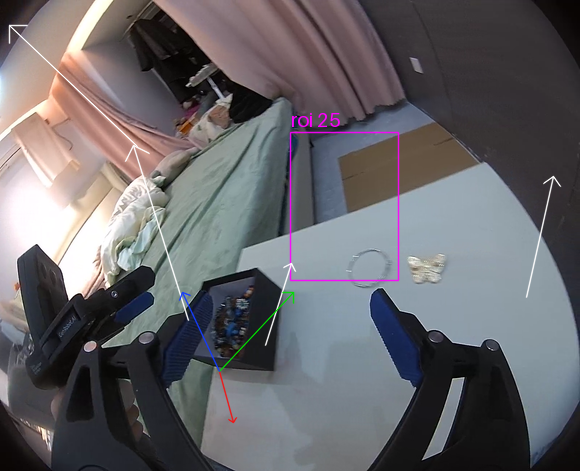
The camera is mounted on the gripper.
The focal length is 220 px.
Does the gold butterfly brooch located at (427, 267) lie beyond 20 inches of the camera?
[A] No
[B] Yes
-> A
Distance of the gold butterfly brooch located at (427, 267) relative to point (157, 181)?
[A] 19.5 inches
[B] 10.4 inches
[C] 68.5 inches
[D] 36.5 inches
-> C
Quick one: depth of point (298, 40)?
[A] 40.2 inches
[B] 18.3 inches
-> A
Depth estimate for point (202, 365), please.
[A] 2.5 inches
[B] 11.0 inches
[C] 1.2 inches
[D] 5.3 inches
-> B
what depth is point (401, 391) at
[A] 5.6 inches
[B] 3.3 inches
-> A
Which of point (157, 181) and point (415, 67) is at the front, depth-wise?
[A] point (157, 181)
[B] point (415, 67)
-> B
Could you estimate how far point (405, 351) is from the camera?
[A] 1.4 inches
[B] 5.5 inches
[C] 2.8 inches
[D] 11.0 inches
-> C
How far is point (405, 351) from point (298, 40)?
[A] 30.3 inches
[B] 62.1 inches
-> B
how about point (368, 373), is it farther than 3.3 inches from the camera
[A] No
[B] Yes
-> B
